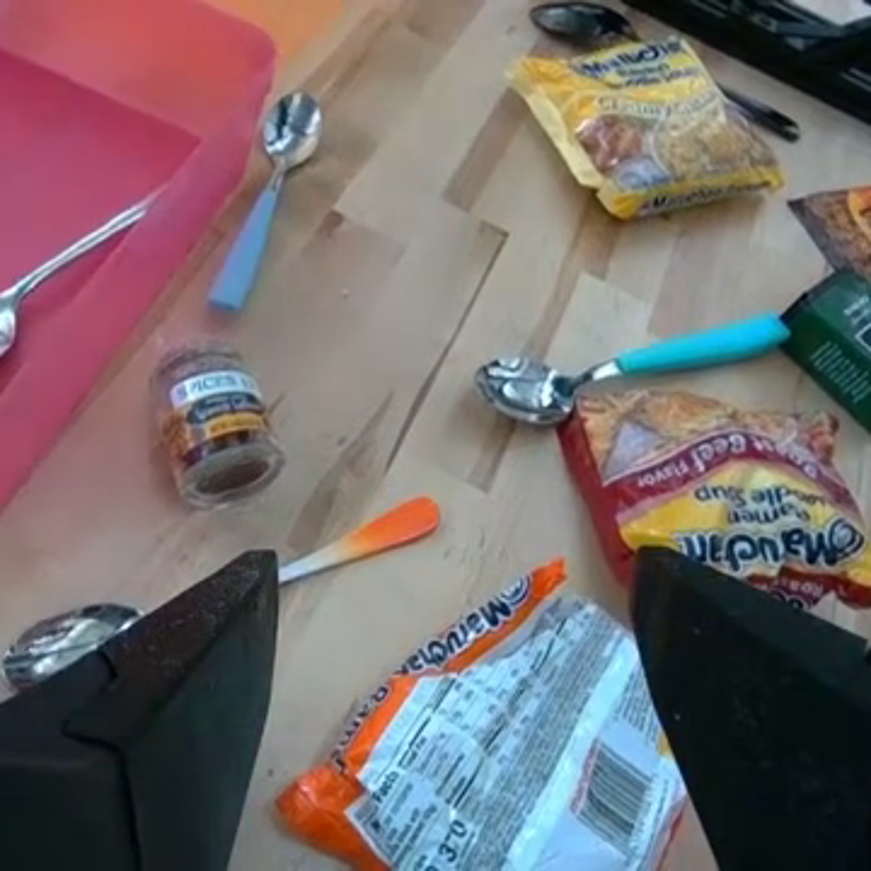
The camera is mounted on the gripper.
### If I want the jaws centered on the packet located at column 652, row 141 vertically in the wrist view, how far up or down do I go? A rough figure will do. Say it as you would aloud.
up six centimetres

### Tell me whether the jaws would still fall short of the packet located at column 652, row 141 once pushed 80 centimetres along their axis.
no

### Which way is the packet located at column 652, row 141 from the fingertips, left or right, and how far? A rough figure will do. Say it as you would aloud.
right fourteen centimetres

